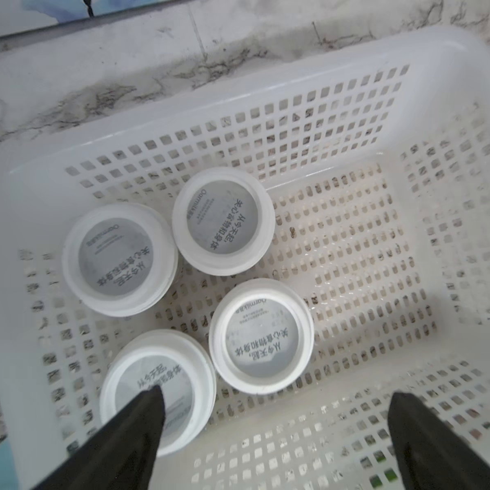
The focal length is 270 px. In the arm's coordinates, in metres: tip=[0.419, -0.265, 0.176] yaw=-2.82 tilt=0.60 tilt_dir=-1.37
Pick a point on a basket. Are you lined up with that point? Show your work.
Basket: at (304, 80)
Where the gripper would land if lowered straight down: (265, 351)
Error right in the picture: about 0.025 m
Error up in the picture: about 0.163 m
Picture right, in the arm's axes = (cos(yaw), sin(yaw)) = (cos(-2.82), sin(-2.82)) = (-0.949, -0.316)
Picture up, in the arm's axes = (-sin(yaw), cos(yaw)) = (0.316, -0.949)
Move = error right * picture right + error up * picture up = 0.025 * (-0.949, -0.316) + 0.163 * (0.316, -0.949) = (0.028, -0.163) m
Target = tip + move = (0.419, -0.265) + (0.028, -0.163) = (0.447, -0.428) m
Distance to move = sqrt(0.028^2 + (-0.163)^2) = 0.165 m
Lined up (within 0.02 m)? 0.165 >= 0.02, so no
